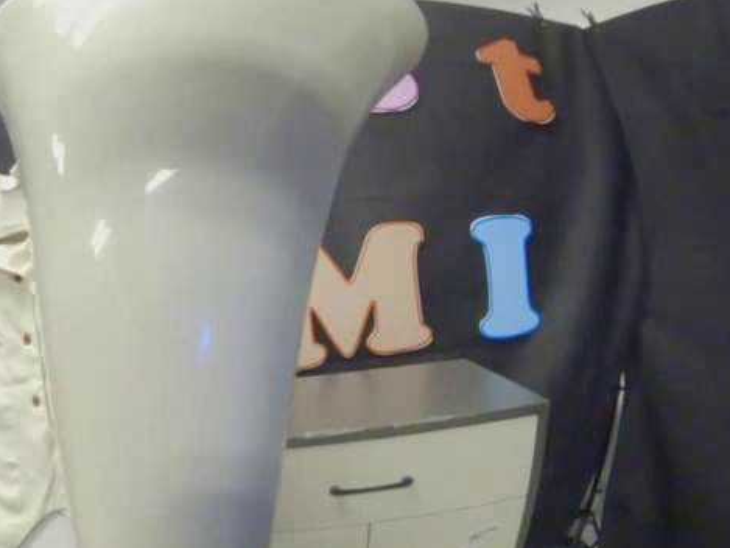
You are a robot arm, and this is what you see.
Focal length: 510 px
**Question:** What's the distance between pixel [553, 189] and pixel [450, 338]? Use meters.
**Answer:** 0.485m

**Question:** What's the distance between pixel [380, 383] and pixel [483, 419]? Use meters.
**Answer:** 0.226m

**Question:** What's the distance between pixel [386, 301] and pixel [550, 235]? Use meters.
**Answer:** 0.445m

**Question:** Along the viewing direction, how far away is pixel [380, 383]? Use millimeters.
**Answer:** 832mm

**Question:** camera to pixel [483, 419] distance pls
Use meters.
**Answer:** 0.654m

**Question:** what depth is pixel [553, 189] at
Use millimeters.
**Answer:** 1154mm

